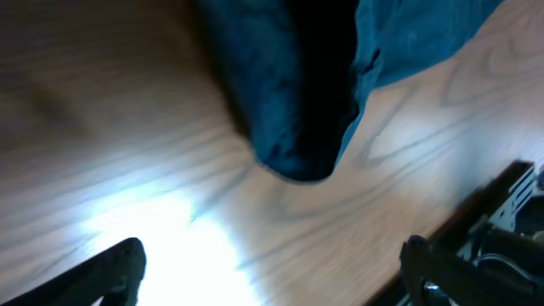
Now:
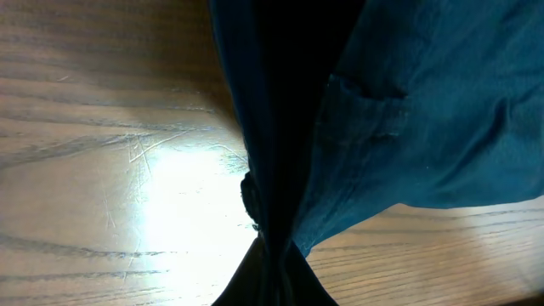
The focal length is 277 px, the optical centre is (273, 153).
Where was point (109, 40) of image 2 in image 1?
out of view
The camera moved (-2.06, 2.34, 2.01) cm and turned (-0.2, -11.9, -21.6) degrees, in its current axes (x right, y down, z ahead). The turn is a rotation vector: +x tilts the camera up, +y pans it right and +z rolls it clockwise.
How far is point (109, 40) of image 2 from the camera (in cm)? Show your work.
Match in image 1: out of view, so can't triangulate
Estimated depth ≈ 12.4 cm
